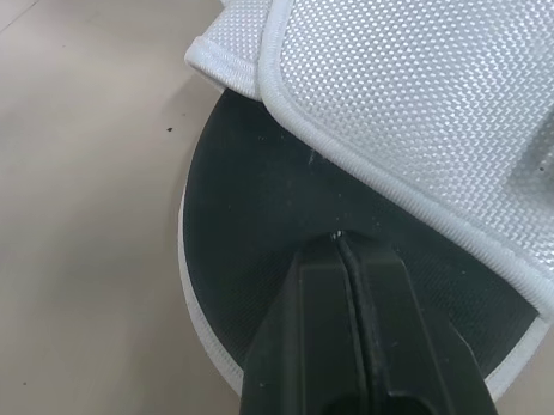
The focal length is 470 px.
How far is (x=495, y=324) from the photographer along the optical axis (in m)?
0.090

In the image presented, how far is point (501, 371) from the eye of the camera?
90mm

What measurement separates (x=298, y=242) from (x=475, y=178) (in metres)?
0.038

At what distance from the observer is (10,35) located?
198 mm

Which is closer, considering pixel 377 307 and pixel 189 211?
pixel 377 307

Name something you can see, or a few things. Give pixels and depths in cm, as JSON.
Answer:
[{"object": "woven strap", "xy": [451, 78], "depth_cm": 9.8}]

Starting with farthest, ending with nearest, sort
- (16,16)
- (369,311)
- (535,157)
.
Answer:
(16,16)
(535,157)
(369,311)

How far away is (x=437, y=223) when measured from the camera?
9.2 cm

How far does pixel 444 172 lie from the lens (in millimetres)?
93

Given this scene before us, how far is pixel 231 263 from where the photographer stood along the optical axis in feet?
0.334

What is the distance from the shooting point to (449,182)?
3.64 inches

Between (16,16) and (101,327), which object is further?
(16,16)

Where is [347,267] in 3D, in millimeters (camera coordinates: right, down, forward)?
(11, 10, 74)

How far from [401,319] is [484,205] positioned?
0.039 m

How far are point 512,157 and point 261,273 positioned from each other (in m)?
0.056

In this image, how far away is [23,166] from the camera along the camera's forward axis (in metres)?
0.154

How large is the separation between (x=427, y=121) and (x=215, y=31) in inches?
2.29

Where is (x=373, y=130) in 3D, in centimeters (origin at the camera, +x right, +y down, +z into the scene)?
(2.0, -1.6, 9.8)
